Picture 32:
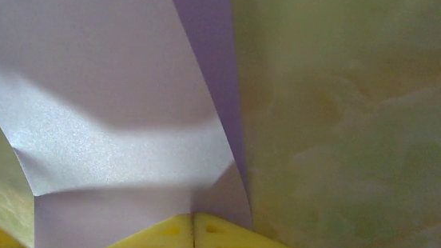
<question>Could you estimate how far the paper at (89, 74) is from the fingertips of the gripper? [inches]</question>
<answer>2.2 inches</answer>
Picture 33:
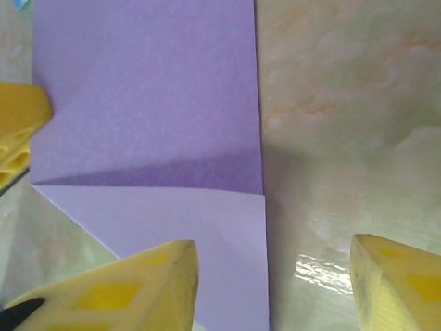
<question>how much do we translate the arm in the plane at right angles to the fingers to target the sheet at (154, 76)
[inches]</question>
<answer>2.1 inches left, then 0.8 inches up</answer>
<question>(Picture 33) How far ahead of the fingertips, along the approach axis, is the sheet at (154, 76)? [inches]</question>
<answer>3.3 inches</answer>
